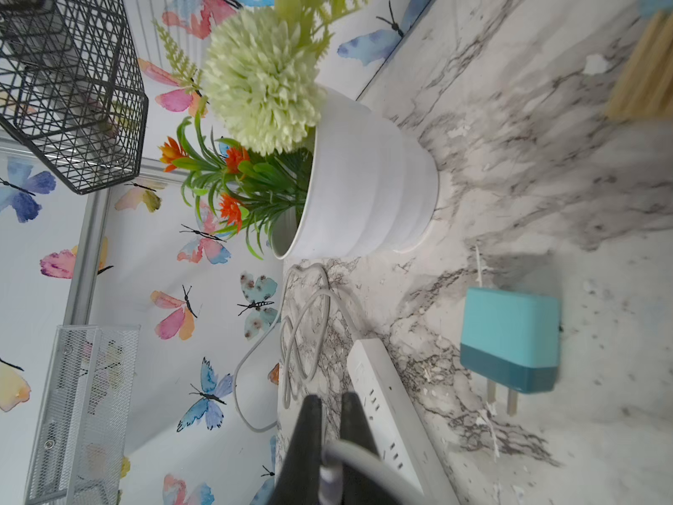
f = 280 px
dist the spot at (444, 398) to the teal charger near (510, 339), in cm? Somewhere around 8.9 cm.
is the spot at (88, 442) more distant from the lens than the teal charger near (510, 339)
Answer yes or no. yes
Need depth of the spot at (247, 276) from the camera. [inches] That's 27.2 in.
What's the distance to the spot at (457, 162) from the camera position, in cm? Approximately 22.2 cm.
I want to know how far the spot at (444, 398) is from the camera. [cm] Close to 21.3 cm.
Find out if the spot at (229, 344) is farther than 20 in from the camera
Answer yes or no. yes
